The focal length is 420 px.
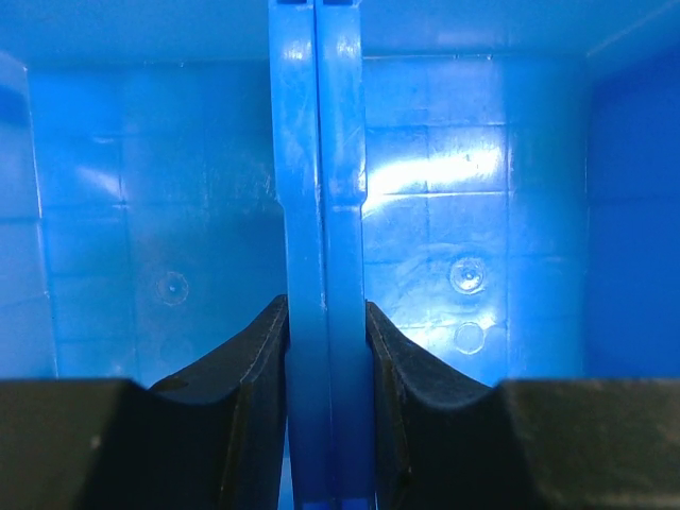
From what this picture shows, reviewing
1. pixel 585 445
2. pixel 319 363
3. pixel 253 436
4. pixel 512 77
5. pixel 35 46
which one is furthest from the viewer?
pixel 512 77

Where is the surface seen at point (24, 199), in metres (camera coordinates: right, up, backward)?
(-0.149, 0.029, -0.200)

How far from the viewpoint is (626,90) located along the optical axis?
0.621 ft

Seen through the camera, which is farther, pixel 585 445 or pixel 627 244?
pixel 627 244

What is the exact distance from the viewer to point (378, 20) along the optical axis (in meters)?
0.174

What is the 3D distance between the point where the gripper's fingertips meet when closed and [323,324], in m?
0.039

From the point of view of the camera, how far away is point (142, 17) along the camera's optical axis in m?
0.158

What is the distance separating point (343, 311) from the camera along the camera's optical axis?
0.112 metres

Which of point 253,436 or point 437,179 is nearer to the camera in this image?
point 253,436

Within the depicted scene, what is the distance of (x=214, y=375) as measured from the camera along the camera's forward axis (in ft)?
0.260

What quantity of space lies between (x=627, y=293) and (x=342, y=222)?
0.163 meters

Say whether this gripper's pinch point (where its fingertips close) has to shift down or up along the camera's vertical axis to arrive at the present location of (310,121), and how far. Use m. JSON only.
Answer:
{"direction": "up", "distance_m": 0.054}

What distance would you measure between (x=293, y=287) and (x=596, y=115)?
0.191 metres

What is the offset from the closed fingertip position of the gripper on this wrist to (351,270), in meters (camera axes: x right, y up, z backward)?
(0.007, 0.015, 0.038)

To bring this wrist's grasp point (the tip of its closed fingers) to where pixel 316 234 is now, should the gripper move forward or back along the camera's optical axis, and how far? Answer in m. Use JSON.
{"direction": "back", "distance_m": 0.041}

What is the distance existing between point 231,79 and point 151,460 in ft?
0.649

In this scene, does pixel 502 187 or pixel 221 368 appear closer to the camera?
pixel 221 368

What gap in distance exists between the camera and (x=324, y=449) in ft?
0.368

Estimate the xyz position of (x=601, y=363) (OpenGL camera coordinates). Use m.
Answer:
(0.139, -0.054, -0.212)

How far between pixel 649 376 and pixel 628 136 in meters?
0.110

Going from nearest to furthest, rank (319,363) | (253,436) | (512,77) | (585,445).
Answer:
(585,445), (253,436), (319,363), (512,77)

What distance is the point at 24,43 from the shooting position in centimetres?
17.6

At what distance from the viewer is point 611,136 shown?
0.199 metres

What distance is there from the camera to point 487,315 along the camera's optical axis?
0.725 ft

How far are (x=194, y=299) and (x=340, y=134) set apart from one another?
0.138 meters

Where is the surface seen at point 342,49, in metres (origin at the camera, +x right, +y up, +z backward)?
(0.003, 0.055, -0.108)

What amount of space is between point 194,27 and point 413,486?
0.182 meters
